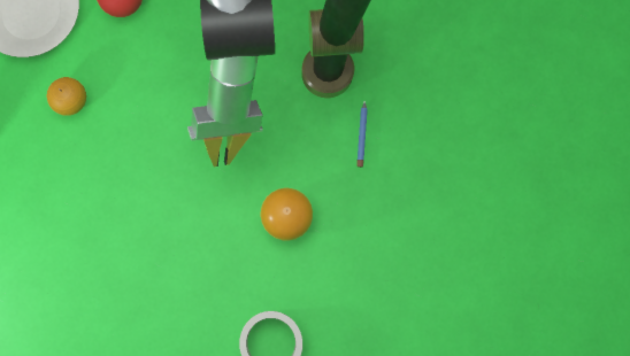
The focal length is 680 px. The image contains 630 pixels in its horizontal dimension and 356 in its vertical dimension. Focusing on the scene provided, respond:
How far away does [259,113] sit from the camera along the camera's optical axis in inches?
36.45

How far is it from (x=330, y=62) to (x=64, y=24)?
0.483 meters

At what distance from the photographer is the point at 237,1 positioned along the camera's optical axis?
0.768 m

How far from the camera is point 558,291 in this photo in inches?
44.11

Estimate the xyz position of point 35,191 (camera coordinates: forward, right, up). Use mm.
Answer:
(1107, -471, -23)

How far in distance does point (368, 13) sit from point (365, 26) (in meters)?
0.027

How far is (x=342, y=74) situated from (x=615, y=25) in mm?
486

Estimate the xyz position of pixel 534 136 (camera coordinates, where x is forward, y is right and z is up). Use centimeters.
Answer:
(116.6, 36.4, 7.1)

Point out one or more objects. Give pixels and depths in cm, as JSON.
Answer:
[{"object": "pen", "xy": [362, 136], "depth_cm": 114.0}]

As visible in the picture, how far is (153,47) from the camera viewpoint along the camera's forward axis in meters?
1.163

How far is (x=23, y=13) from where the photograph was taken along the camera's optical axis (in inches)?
45.64

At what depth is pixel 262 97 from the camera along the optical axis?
1156mm

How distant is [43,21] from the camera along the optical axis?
1158mm

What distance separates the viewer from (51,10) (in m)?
1.162
